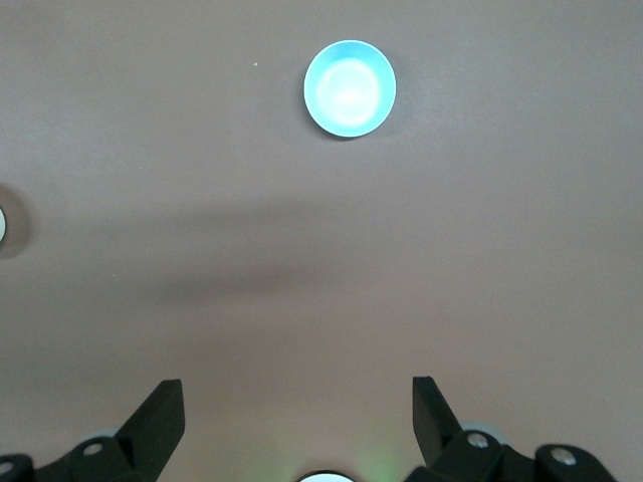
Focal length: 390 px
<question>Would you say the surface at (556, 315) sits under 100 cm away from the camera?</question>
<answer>yes</answer>
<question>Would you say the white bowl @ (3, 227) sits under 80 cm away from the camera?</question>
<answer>yes</answer>
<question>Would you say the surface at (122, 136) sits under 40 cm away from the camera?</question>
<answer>no</answer>
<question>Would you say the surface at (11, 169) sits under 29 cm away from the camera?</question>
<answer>no</answer>
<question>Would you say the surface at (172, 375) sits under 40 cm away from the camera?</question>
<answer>no</answer>
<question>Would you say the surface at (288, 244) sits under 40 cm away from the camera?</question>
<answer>no</answer>
